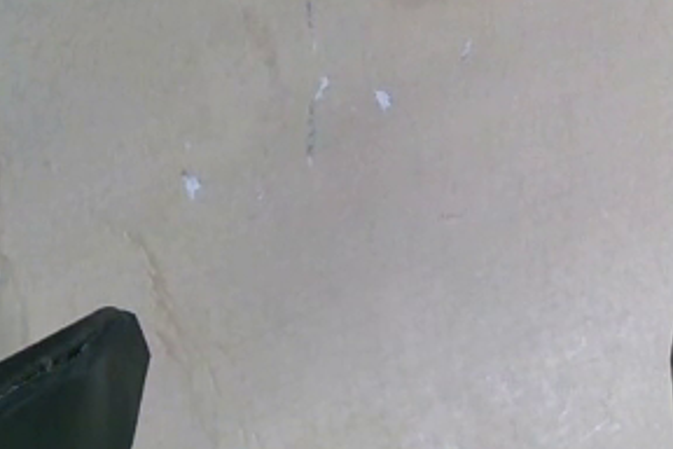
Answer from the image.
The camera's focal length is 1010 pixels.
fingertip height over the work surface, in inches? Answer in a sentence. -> The drop is 7.6 inches.
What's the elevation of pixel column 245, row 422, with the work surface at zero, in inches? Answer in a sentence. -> Its height is 0.0 inches.
